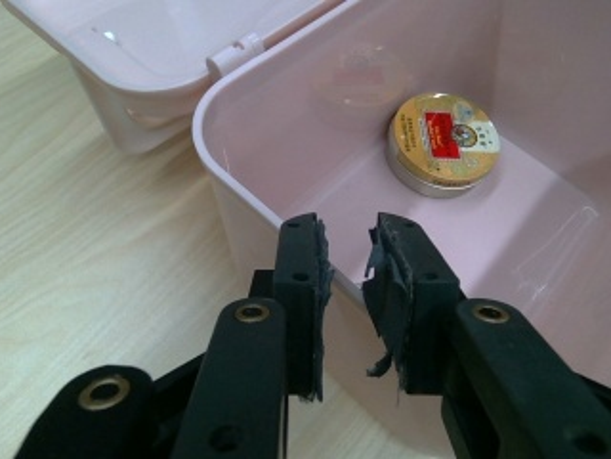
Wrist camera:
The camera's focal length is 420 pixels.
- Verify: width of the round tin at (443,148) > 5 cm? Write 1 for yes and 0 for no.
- 1
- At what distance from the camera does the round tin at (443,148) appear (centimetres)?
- Roughly 26.0 cm.
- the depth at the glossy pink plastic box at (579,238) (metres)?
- Roughly 0.266 m.
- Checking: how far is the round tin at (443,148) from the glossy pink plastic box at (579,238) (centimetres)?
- Roughly 10.6 cm.
